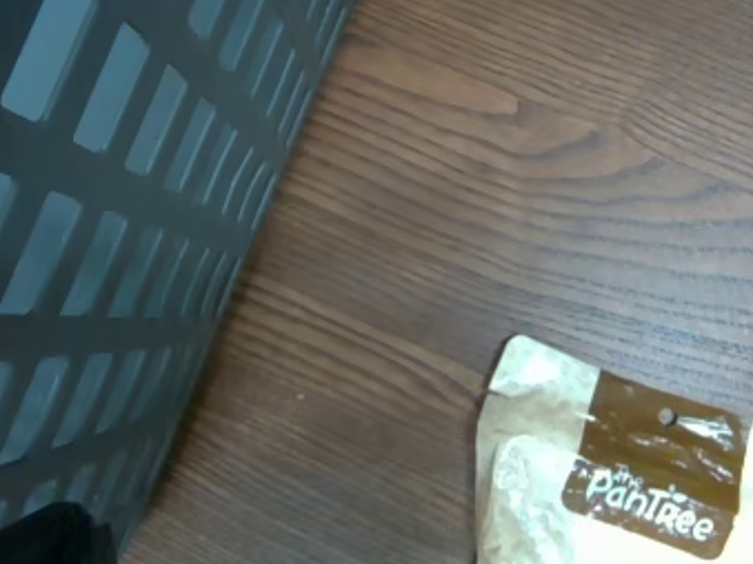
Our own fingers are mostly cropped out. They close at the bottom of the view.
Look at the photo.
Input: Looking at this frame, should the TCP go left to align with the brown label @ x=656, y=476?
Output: no
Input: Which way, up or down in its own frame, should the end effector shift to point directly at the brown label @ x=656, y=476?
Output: down
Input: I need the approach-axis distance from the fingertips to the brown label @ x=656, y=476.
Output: 167 mm
